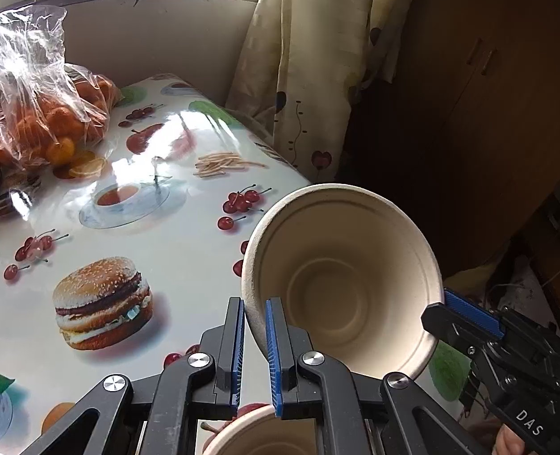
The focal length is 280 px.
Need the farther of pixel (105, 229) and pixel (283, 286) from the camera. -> pixel (105, 229)
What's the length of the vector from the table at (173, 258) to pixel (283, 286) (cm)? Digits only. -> 13.2
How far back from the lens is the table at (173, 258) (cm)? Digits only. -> 25.1
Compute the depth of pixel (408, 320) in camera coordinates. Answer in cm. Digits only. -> 16.1
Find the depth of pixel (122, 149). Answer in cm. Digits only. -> 32.8
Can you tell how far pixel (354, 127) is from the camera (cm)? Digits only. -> 94.4
